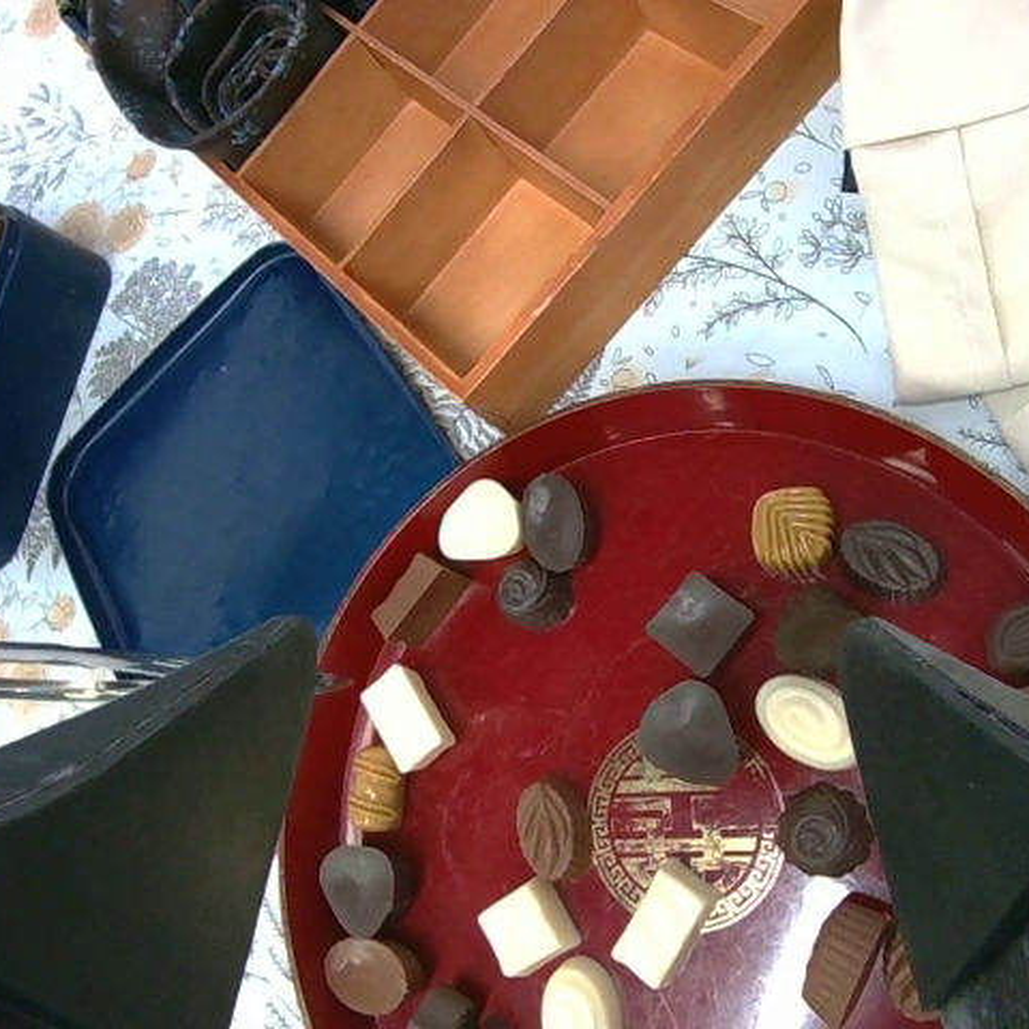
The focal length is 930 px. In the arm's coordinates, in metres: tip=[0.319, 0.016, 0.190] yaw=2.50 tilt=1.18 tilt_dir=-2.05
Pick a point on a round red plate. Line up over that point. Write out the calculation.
Round red plate: at (669, 451)
Spot straight below the gripper: (775, 712)
Error right in the picture ≈ -0.034 m
Error up in the picture ≈ 0.098 m
Picture right, in the arm's axes = (cos(yaw), sin(yaw)) = (cos(2.50), sin(2.50)) = (-0.801, 0.598)
Picture up, in the arm's axes = (-sin(yaw), cos(yaw)) = (-0.598, -0.801)
Move = error right × picture right + error up × picture up = -0.034 × (-0.801, 0.598) + 0.098 × (-0.598, -0.801) = (-0.031, -0.099) m
Target = tip + move = (0.319, 0.016) + (-0.031, -0.099) = (0.288, -0.083) m
Length of the move = √((-0.031)² + (-0.099)²) = 0.104 m
Lined up to begin with (within 0.02 m)? 0.104 ≥ 0.02, so no
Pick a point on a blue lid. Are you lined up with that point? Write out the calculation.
Blue lid: at (241, 476)
Spot straight below the gripper: (775, 712)
Error right in the picture ≈ -0.242 m
Error up in the picture ≈ 0.117 m
Picture right, in the arm's axes = (cos(yaw), sin(yaw)) = (cos(2.50), sin(2.50)) = (-0.801, 0.598)
Picture up, in the arm's axes = (-sin(yaw), cos(yaw)) = (-0.598, -0.801)
Move = error right × picture right + error up × picture up = -0.242 × (-0.801, 0.598) + 0.117 × (-0.598, -0.801) = (0.124, -0.238) m
Target = tip + move = (0.319, 0.016) + (0.124, -0.238) = (0.443, -0.222) m
Length of the move = √(0.124² + (-0.238)²) = 0.268 m
Lined up (within 0.02 m)? 0.268 ≥ 0.02, so no
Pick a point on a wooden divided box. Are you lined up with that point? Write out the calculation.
Wooden divided box: at (513, 151)
Spot straight below the gripper: (775, 712)
Error right in the picture ≈ -0.083 m
Error up in the picture ≈ 0.218 m
Picture right, in the arm's axes = (cos(yaw), sin(yaw)) = (cos(2.50), sin(2.50)) = (-0.801, 0.598)
Picture up, in the arm's axes = (-sin(yaw), cos(yaw)) = (-0.598, -0.801)
Move = error right × picture right + error up × picture up = -0.083 × (-0.801, 0.598) + 0.218 × (-0.598, -0.801) = (-0.064, -0.224) m
Target = tip + move = (0.319, 0.016) + (-0.064, -0.224) = (0.255, -0.208) m
Length of the move = √((-0.064)² + (-0.224)²) = 0.233 m
Lined up (within 0.02 m)? 0.233 ≥ 0.02, so no
